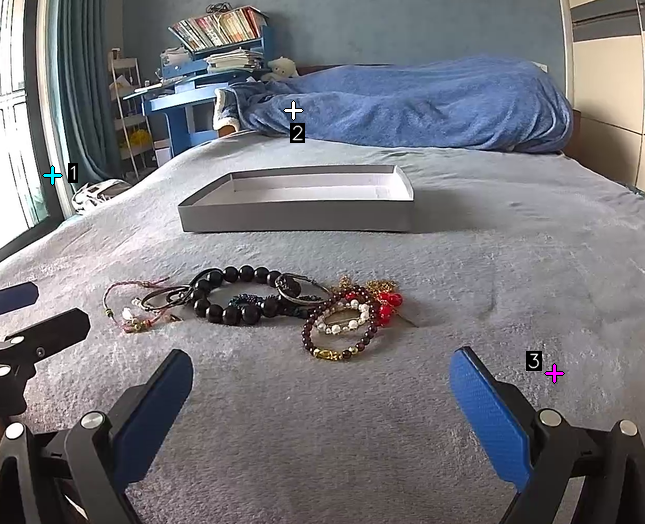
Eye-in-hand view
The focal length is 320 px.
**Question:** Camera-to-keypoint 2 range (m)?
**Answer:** approx. 1.138 metres

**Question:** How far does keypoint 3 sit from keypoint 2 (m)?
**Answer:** approx. 1.209 metres

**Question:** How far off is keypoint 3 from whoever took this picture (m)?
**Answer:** approx. 0.152 metres

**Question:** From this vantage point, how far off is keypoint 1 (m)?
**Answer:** approx. 1.512 metres

